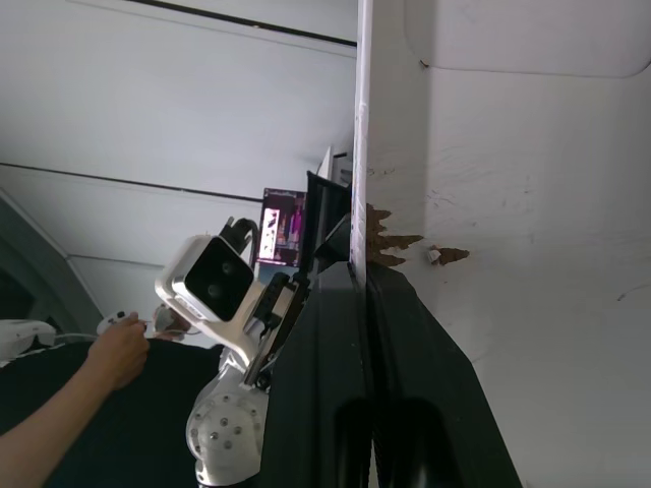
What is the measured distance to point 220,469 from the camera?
10.52 inches

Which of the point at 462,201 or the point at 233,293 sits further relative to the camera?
the point at 233,293

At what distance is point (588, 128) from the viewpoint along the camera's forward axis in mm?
126

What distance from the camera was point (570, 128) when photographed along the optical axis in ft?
0.411

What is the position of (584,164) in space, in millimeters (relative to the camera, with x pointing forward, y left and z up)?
(124, -83, 25)

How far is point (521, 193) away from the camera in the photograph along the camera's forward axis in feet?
0.398

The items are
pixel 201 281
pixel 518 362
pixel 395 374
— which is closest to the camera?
pixel 395 374

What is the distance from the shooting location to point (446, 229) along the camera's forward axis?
118mm

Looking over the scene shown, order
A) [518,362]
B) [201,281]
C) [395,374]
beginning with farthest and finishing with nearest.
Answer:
[201,281], [518,362], [395,374]

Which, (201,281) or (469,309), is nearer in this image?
(469,309)

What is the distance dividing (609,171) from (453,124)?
5.2cm

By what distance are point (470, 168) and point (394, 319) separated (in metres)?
0.070

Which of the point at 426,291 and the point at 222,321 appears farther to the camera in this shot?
the point at 222,321

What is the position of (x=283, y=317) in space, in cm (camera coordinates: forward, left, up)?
(23.1, 2.2, -4.3)

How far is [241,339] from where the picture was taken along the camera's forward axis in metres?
0.241

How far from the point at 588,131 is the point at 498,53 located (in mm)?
38

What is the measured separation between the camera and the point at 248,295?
0.824 ft

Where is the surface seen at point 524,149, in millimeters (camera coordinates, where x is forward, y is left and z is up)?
(123, -63, 29)

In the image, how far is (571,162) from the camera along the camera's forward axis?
124 mm

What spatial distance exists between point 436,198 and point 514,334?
0.150 feet

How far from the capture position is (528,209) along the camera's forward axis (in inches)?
4.75

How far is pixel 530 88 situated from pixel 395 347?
0.341ft
